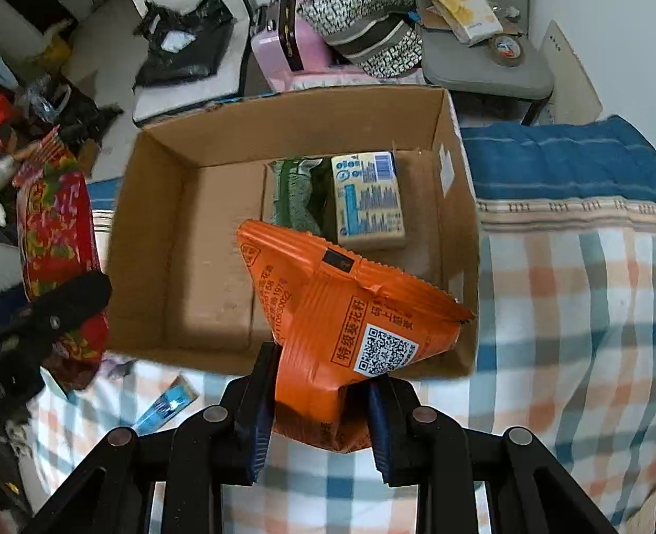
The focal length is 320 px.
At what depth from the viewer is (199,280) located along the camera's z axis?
36.3 centimetres

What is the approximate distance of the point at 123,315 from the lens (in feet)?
0.959

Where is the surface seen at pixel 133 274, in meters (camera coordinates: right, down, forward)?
(-0.214, 0.008, 0.314)

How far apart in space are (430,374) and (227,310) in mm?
231

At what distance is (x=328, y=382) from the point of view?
0.090 meters

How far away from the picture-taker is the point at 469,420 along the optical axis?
0.919 ft

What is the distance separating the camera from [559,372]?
267 mm

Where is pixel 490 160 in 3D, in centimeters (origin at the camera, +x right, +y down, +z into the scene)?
(19.1, -12.4, 33.3)

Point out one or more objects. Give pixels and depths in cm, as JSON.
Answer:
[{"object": "orange snack bag", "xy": [347, 323], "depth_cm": 9.0}, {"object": "green packet", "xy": [298, 197], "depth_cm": 31.8}, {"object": "cardboard box", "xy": [153, 228], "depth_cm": 34.6}, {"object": "plaid cover", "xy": [583, 307], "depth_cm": 27.1}, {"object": "grey chair", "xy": [484, 44], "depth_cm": 71.8}]

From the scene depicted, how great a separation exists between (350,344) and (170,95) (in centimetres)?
112.8

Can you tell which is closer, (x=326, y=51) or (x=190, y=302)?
(x=190, y=302)

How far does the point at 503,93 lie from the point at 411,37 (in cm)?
30.7

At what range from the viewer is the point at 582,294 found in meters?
0.274

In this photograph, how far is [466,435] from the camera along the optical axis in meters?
0.068

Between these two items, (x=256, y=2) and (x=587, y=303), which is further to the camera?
(x=256, y=2)

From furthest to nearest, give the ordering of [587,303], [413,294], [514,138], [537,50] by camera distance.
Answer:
[537,50], [514,138], [587,303], [413,294]

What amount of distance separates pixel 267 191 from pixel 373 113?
152 millimetres

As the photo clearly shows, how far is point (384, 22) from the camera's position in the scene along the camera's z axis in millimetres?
730
